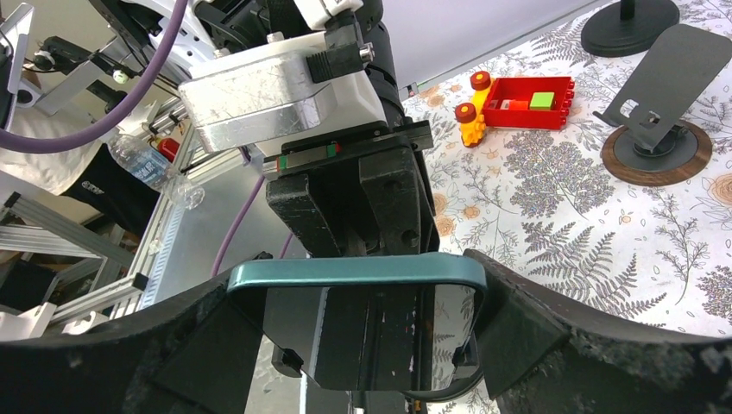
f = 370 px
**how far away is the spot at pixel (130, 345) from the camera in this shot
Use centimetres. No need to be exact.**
About 6 centimetres.

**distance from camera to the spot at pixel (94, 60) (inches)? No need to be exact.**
About 25 inches.

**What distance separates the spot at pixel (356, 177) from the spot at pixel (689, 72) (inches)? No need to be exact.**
About 13 inches.

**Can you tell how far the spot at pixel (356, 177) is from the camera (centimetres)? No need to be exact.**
About 17 centimetres.

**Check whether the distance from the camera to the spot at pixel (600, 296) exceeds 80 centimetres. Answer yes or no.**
No.

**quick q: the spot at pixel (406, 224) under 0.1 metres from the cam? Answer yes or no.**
No.

